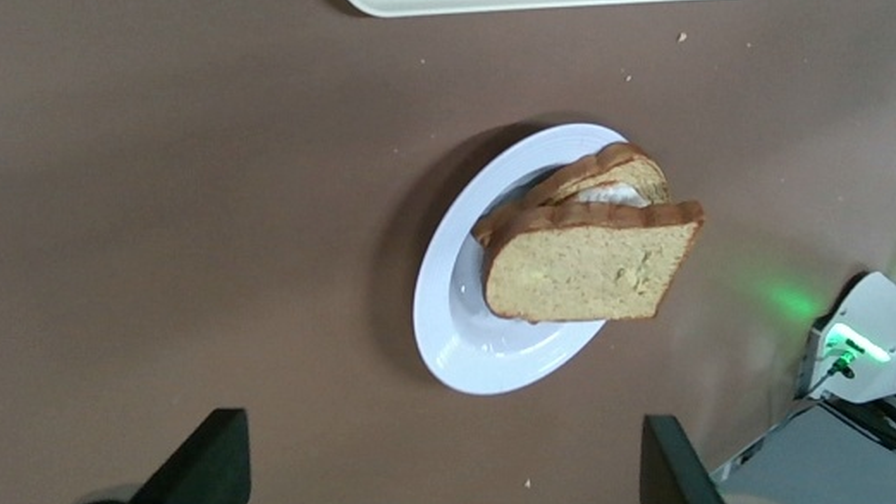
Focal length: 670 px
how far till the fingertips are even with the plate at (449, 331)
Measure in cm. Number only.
29.9
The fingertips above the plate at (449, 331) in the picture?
no
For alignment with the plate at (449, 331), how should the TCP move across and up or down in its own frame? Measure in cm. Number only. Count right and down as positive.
[-1.8, 5.6]
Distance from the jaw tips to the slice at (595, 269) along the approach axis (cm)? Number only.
29.9
